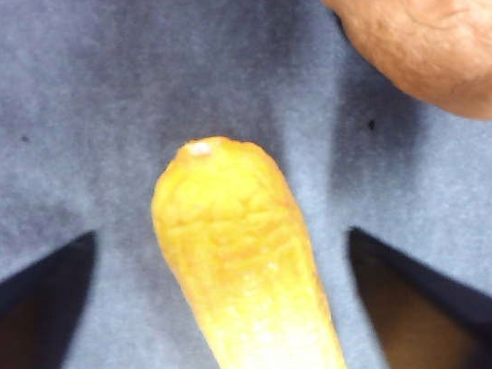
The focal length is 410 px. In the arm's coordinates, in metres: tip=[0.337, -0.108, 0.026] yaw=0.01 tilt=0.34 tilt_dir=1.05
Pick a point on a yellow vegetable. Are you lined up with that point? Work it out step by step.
Yellow vegetable: pixel (243, 259)
Where the gripper would land: (222, 241)
Offset right in the picture ~ 0.001 m
Offset up in the picture ~ 0.002 m
Picture right, in the arm's axes = (cos(yaw), sin(yaw)) = (cos(0.01), sin(0.01)) = (1.000, 0.010)
Picture up, in the arm's axes = (-sin(yaw), cos(yaw)) = (-0.010, 1.000)
Move = offset right * picture right + offset up * picture up = 0.001 * (1.000, 0.010) + 0.002 * (-0.010, 1.000) = (0.001, 0.002) m
New position = tip + move = (0.337, -0.108) + (0.001, 0.002) = (0.338, -0.106) m
Distance to move = sqrt(0.001**2 + 0.002**2) = 0.002 m
Lined up (within 0.02 m)? 0.002 < 0.02, so yes
